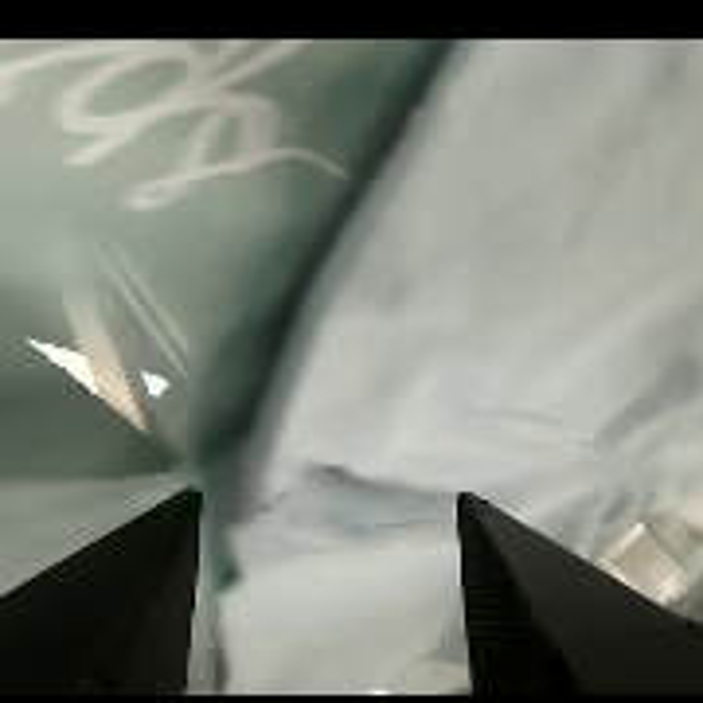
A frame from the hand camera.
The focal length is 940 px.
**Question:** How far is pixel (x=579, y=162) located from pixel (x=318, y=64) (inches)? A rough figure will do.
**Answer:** 3in

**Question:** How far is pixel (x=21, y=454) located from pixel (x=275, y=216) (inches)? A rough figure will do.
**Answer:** 2in

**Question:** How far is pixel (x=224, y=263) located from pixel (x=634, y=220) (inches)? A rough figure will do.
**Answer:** 5in

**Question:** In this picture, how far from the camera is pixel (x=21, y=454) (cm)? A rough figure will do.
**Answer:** 15cm

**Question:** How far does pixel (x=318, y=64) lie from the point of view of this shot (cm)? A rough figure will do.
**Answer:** 13cm

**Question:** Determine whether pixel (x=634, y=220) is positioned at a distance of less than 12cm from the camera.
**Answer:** No

